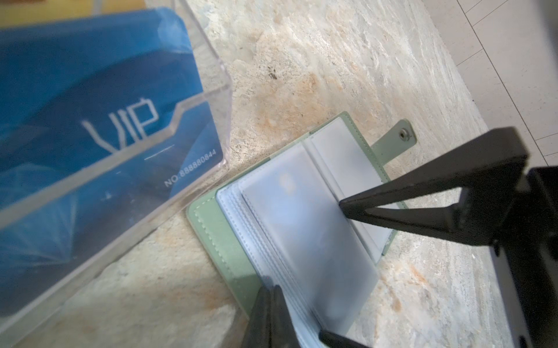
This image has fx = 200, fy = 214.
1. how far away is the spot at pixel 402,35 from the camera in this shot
34.3 cm
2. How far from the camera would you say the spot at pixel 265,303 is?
8.0 cm
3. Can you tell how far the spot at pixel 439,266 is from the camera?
19.1 cm
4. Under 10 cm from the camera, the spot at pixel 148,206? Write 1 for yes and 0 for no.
1
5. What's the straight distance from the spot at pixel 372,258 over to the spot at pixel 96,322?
14.9 cm
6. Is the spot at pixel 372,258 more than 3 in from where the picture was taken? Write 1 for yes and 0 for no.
1
